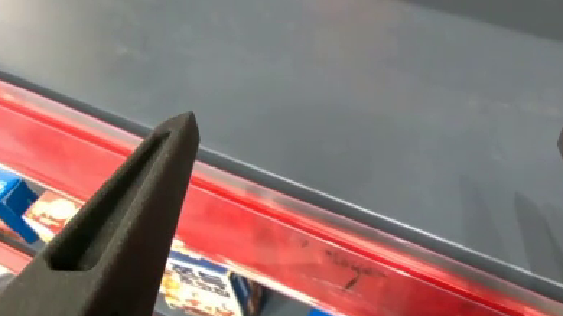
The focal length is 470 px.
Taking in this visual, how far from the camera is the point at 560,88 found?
0.626ft

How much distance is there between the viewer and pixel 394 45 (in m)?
0.216

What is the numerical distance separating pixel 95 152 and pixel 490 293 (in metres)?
0.162

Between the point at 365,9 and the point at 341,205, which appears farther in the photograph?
the point at 365,9

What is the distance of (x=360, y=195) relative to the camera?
0.169 meters

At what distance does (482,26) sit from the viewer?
0.718ft

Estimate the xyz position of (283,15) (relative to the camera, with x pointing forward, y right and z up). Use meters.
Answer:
(0.237, 0.002, 0.072)

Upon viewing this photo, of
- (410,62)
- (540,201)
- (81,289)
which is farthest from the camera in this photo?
(410,62)

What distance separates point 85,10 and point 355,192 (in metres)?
0.171

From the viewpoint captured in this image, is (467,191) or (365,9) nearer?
(467,191)

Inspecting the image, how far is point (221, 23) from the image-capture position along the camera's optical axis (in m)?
0.236

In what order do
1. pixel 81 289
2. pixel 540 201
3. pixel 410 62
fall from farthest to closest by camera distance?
pixel 410 62
pixel 540 201
pixel 81 289

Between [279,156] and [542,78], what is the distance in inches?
4.82

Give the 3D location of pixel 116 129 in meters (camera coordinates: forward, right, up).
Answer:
(0.195, -0.063, 0.012)

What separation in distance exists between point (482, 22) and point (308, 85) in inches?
3.80

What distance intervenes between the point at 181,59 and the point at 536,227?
16.5cm

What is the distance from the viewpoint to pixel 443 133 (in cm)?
18.2

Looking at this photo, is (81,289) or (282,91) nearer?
(81,289)

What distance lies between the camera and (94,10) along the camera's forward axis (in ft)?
0.818

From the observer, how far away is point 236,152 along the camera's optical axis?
0.186 meters

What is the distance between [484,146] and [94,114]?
0.157 meters

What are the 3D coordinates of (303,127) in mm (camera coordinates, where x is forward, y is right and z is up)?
(191, 10, 12)

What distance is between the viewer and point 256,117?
197mm
